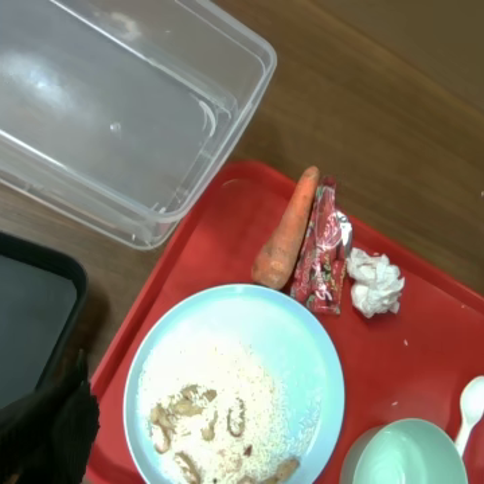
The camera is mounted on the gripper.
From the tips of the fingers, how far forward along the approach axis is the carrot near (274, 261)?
269 mm

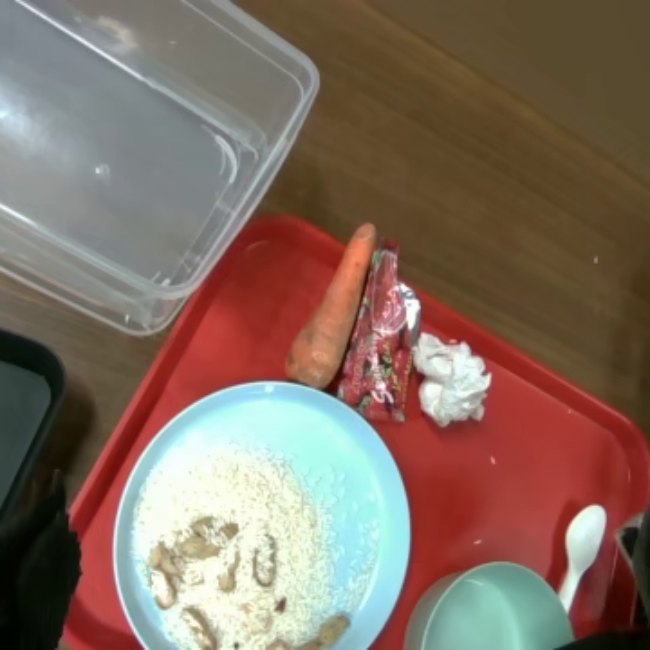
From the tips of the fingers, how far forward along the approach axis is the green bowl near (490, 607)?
213 mm

